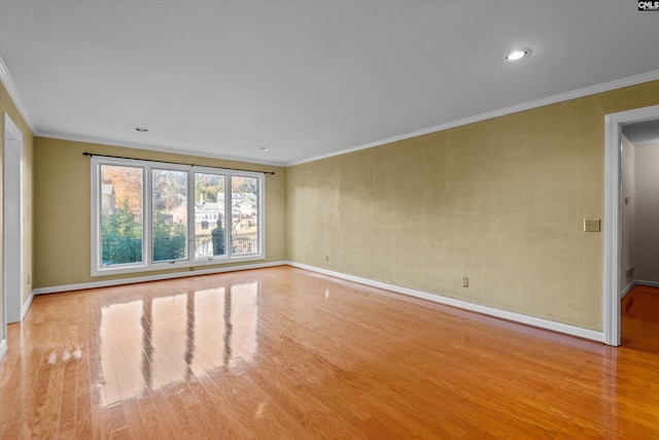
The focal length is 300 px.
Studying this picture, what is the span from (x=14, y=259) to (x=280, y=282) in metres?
3.62

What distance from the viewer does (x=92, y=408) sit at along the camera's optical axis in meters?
2.00

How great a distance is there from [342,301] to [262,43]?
136 inches

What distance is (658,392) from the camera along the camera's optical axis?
2182 millimetres

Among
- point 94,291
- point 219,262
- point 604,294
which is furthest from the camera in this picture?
point 219,262

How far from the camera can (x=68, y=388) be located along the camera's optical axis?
2.23m

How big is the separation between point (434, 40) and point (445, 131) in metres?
2.28

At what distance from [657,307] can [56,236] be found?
29.6 feet

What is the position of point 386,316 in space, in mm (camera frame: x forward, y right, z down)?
(3848, 724, 1226)

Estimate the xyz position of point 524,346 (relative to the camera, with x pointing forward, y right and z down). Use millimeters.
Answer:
(2965, 1905, 1237)

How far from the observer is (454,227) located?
4.25 metres

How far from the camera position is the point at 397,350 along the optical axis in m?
2.88

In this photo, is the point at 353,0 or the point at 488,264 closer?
the point at 353,0

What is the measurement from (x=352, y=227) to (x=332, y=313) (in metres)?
2.25

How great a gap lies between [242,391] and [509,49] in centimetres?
329

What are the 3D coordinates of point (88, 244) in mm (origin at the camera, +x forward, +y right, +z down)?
(5211, -4144, 424)

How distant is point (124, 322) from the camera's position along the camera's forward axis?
363 cm

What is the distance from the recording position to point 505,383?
2.31m

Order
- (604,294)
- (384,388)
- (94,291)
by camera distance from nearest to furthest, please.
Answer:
1. (384,388)
2. (604,294)
3. (94,291)

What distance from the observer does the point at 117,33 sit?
2.17m

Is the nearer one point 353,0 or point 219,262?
point 353,0

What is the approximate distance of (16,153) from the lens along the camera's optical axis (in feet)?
12.0

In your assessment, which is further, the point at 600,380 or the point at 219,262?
the point at 219,262
